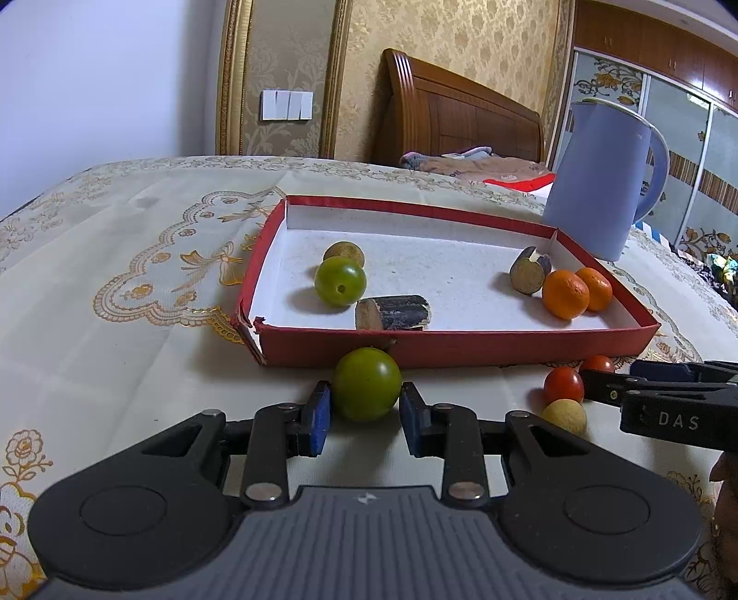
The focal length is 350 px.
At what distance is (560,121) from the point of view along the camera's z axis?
8.390 ft

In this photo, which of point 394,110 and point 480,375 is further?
point 394,110

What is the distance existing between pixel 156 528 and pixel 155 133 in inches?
38.66

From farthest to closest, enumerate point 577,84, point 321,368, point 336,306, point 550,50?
point 577,84 → point 550,50 → point 336,306 → point 321,368

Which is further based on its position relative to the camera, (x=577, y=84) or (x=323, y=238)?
(x=577, y=84)

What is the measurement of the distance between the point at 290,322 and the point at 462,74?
172.9 centimetres

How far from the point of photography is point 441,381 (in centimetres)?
19.1

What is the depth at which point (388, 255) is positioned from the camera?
1.013 feet

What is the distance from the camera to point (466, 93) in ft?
4.474

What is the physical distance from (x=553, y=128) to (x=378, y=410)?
10.680 ft

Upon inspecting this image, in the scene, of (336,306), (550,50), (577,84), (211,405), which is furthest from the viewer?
(577,84)

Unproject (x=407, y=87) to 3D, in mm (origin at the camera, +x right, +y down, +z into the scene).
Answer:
(158, -813, 1084)

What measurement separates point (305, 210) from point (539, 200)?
563 millimetres

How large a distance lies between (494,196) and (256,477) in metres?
0.634

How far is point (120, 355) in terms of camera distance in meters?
0.167

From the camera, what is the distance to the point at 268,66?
75.4 cm

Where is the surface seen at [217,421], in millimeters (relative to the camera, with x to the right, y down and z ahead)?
(-42, 32, 88)

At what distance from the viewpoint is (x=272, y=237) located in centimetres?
26.4

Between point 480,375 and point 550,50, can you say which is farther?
point 550,50

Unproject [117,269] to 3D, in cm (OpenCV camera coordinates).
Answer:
(-21.0, -3.3, 23.9)

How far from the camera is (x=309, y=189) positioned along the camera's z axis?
44.5 centimetres

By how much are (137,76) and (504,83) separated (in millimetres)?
1971

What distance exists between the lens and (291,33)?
0.733 metres
